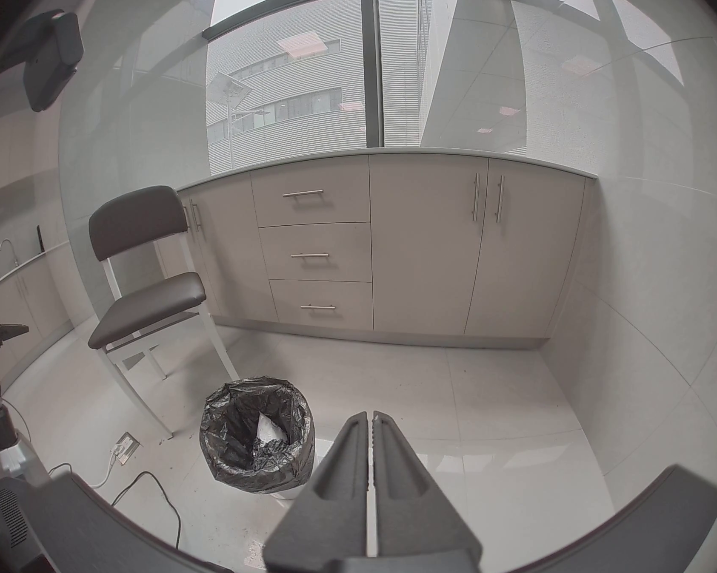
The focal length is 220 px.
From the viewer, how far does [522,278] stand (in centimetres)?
68.9

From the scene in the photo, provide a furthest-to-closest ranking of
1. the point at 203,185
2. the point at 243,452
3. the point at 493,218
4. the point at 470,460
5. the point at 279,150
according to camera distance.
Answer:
the point at 279,150, the point at 203,185, the point at 493,218, the point at 470,460, the point at 243,452

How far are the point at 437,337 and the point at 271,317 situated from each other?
78.1 centimetres

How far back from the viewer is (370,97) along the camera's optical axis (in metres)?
0.89

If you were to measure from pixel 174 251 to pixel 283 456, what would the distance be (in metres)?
1.18

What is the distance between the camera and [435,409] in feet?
2.17

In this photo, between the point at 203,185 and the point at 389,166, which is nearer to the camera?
the point at 389,166

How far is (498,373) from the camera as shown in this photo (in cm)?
76.6

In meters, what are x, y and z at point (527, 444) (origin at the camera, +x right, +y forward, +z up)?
(0.528, 0.474, -0.488)

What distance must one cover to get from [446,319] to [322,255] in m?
0.54

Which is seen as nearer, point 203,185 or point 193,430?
point 193,430

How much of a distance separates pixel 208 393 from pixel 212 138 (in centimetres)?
166.0

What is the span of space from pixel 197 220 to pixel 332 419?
1.02 meters

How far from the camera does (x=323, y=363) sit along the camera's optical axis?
90.8 centimetres

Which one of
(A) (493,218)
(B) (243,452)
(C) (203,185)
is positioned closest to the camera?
(B) (243,452)

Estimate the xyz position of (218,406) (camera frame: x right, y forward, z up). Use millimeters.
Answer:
(-325, 412, -269)

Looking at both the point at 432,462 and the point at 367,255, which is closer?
the point at 432,462

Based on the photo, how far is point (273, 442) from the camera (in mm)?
389

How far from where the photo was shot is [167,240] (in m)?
0.95

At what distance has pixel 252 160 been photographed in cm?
126.0

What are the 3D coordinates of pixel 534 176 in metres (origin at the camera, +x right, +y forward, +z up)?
(0.557, 0.545, 0.362)

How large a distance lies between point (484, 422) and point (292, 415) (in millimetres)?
606

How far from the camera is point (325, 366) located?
0.89m
